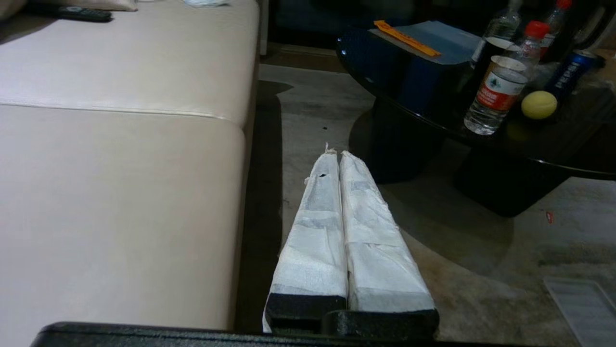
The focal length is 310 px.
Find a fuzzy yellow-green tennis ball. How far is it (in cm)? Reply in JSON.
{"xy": [540, 102], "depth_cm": 70.7}
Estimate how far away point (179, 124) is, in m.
0.534
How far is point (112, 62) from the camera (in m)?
0.649
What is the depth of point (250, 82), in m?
0.713
